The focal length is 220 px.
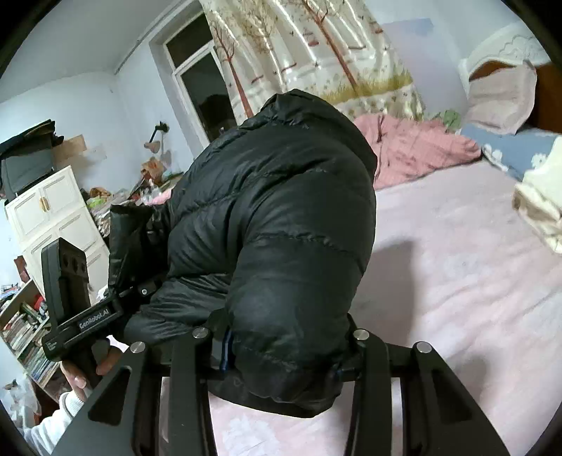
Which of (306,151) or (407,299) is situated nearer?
(306,151)

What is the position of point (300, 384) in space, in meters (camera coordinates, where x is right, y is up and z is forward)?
(0.007, -0.055, 0.065)

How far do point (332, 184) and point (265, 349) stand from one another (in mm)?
80

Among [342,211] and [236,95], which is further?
[236,95]

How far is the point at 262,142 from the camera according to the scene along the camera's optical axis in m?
0.12

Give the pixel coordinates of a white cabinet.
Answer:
[49,218]

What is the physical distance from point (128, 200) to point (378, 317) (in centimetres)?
185.9

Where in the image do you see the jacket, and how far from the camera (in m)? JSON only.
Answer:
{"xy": [281, 218], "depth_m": 0.095}

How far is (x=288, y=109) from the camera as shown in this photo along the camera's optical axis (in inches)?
4.75

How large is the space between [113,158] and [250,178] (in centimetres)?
246.8

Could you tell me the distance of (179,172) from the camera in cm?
182.5

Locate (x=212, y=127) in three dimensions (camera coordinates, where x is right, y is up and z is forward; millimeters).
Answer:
(-616, 991, 1717)

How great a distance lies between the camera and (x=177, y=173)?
5.909ft

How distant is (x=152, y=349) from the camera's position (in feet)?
0.22

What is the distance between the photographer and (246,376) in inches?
2.87

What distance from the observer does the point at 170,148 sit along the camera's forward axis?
1.76m

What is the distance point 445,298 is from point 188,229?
281 millimetres

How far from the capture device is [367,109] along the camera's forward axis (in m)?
1.07

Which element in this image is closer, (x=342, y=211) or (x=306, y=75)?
(x=342, y=211)
